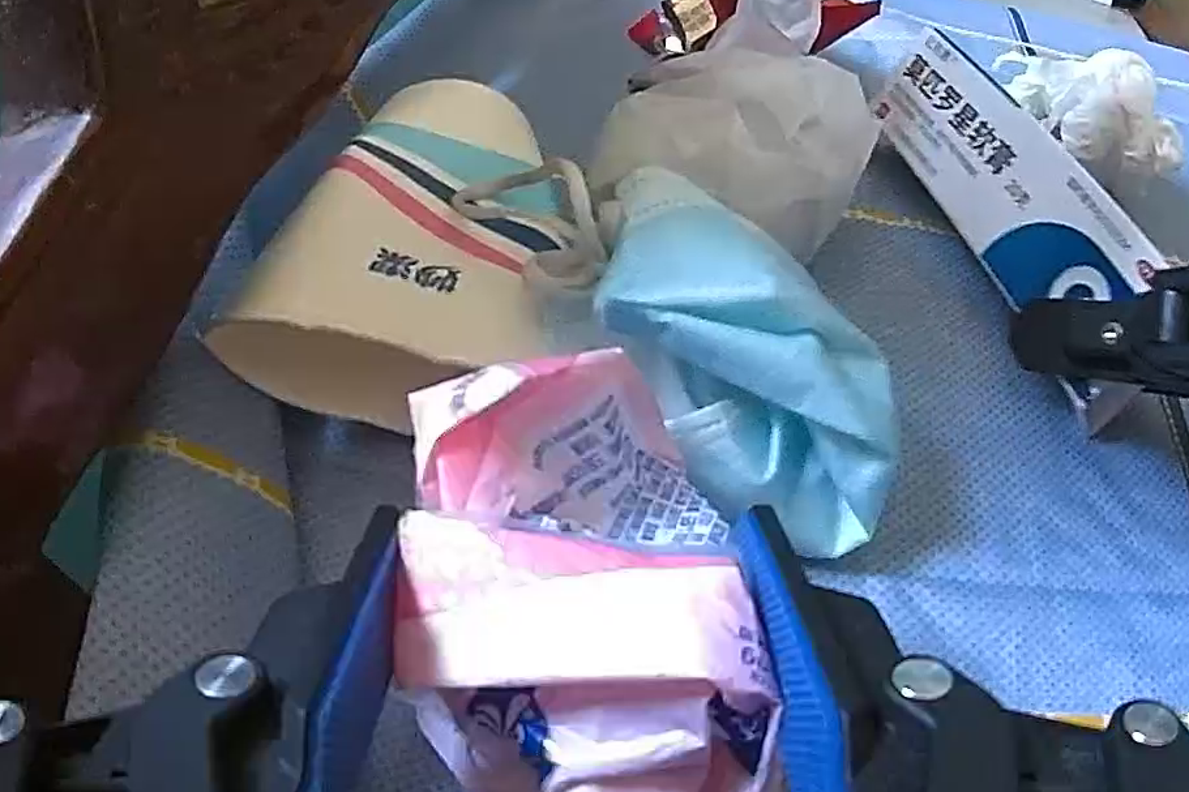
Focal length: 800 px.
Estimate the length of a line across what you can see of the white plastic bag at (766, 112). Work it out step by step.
Real span ~ 5.6 cm
Endpoints: (692, 53), (857, 185)
Apparent span = sqrt((857 - 692)**2 + (185 - 53)**2) = 211 px
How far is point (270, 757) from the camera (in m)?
0.067
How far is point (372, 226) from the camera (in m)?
0.179
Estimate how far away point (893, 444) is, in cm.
15.0
